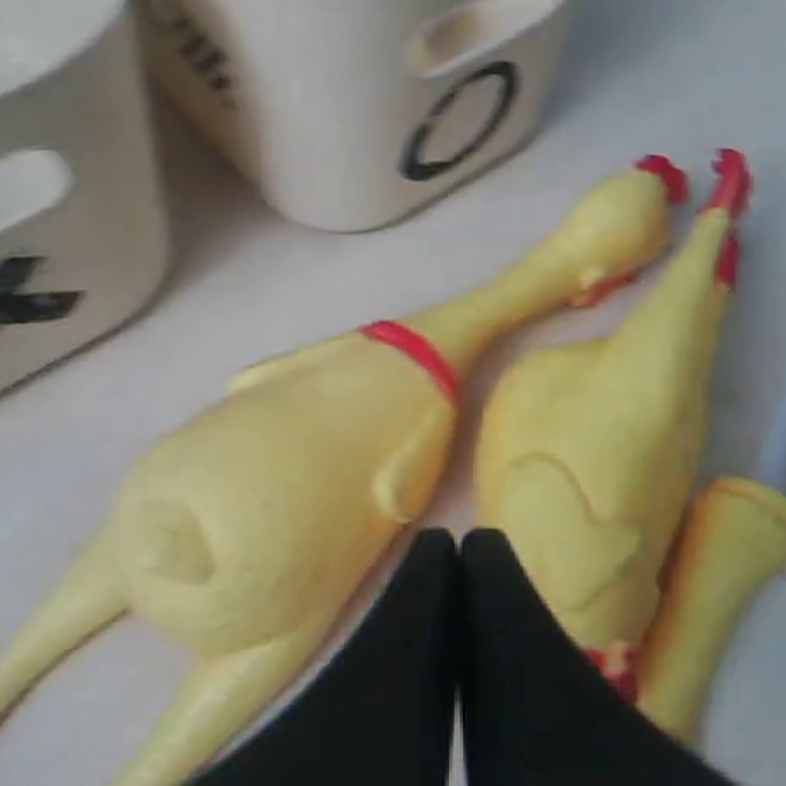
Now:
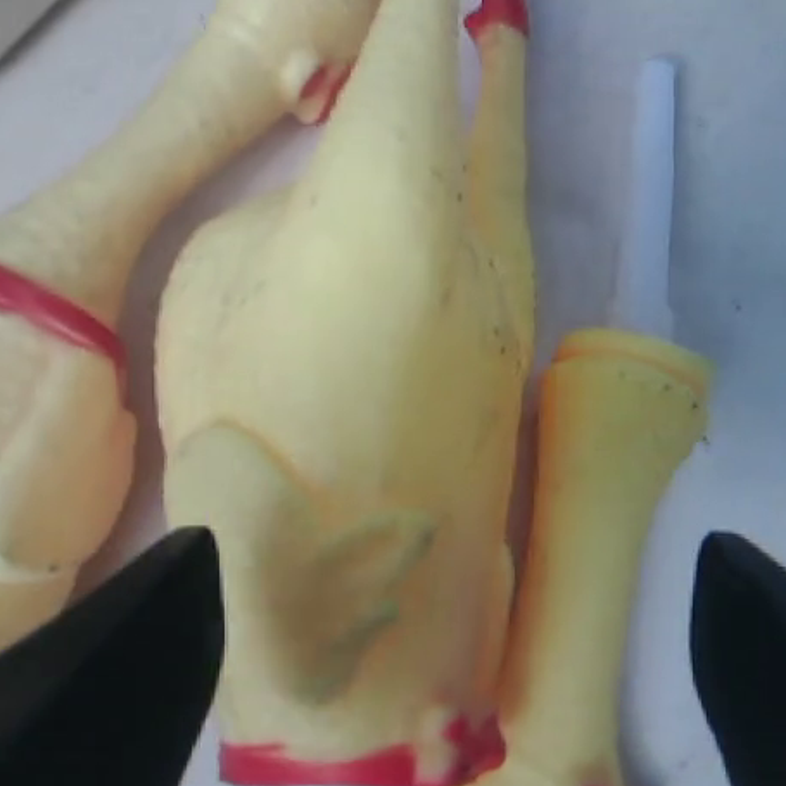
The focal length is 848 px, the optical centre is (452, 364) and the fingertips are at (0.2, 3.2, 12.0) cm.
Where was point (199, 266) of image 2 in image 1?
[536, 372]
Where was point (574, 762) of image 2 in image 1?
[670, 724]
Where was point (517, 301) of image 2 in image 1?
[694, 446]
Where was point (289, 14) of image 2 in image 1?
[600, 246]
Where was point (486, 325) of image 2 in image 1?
[683, 450]
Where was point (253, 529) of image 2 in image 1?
[556, 515]
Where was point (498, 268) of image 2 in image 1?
[691, 422]
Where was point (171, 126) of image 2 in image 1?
[523, 288]
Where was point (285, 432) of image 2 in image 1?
[579, 470]
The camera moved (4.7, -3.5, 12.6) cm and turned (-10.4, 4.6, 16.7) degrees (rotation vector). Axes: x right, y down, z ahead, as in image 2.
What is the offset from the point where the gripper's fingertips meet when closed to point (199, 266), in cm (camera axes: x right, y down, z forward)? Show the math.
Match in image 1: (536, 372)
Lens distortion: small
Corrected for the turn = (536, 372) rotated by (10.4, -4.6, -16.7) degrees = (445, 204)
Parallax in x = 445 - 199 = 246 px
Pixels from centre = 445 - 452 = -7 px
Depth = (focal length × move right - pixels from centre × move ahead) / parallax = (848 × 4.7 - (-7) × 12.6) / 246 = (3985.6 - (-88.2)) / 246 = 4073.8 / 246 = 16.6 cm
Right of the camera = (x - centre x) × depth / focal length = (199 - 452) × 16.6 / 848 = -5.0 cm
Down from the camera = (y - centre y) × depth / focal length = (266 - 364) × 16.6 / 848 = -1.9 cm
Offset = (right, down, depth) - fingertips = (-5.0, -1.9, 16.6) - (0.2, 3.2, 12.0) = (-5.2, -5.1, 4.6) cm
Between the fingers? no
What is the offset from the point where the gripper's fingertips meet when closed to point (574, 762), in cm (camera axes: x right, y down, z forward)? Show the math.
Match in image 1: (670, 724)
Lens distortion: small
Corrected for the turn = (670, 724) rotated by (10.4, -4.6, -16.7) degrees = (656, 489)
Parallax in y = 489 - 762 = -273 px
Pixels from centre = 489 - 364 = 125 px
Depth = (focal length × move down - pixels from centre × move ahead) / parallax = (848 × (-3.5) - 125 × 12.6) / (-273) = (-2968 - 1575) / (-273) = -4543 / (-273) = 16.6 cm
Right of the camera = (x - centre x) × depth / focal length = (574 - 452) × 16.6 / 848 = 2.4 cm
Down from the camera = (y - centre y) × depth / focal length = (762 - 364) × 16.6 / 848 = 7.8 cm
Offset = (right, down, depth) - fingertips = (2.4, 7.8, 16.6) - (0.2, 3.2, 12.0) = (2.2, 4.6, 4.6) cm
Between the fingers? no
